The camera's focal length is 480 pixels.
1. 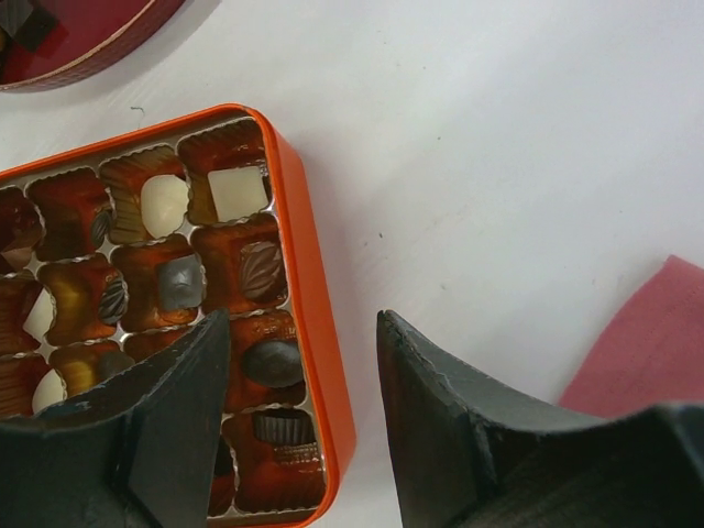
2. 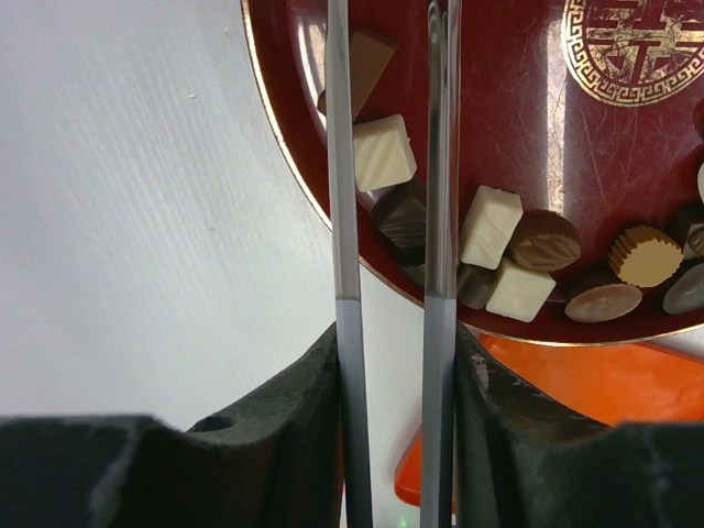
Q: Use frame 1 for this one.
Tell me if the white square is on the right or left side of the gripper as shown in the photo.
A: left
